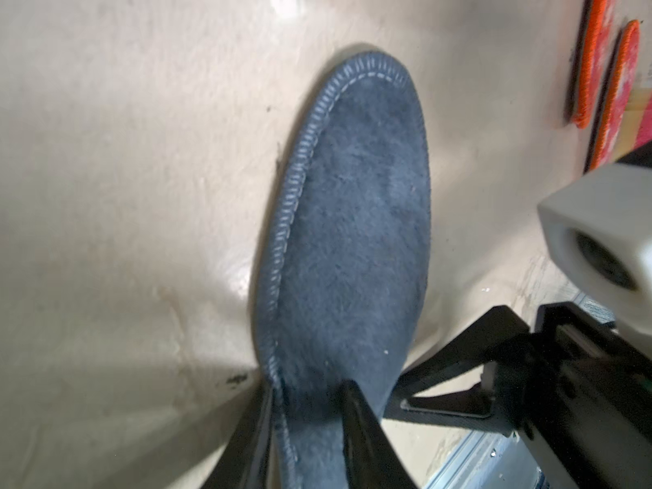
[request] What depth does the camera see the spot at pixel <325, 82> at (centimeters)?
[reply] 7.4 centimeters
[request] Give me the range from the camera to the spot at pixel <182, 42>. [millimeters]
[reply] 52 millimeters
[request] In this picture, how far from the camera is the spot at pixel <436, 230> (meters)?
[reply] 0.132 meters
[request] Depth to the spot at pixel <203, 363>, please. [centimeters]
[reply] 7.2 centimeters
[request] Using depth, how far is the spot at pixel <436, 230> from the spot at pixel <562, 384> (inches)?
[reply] 3.5 inches
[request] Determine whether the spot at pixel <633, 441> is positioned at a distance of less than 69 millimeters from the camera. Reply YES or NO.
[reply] NO
